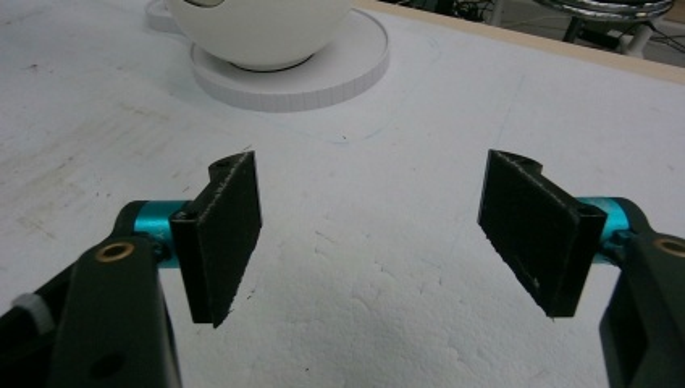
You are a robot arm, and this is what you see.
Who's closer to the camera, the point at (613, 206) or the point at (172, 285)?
point at (613, 206)
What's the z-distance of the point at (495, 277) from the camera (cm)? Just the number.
16.5
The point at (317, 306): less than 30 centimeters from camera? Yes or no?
yes
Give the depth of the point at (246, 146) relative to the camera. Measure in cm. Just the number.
22.8
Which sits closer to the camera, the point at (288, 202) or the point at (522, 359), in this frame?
point at (522, 359)
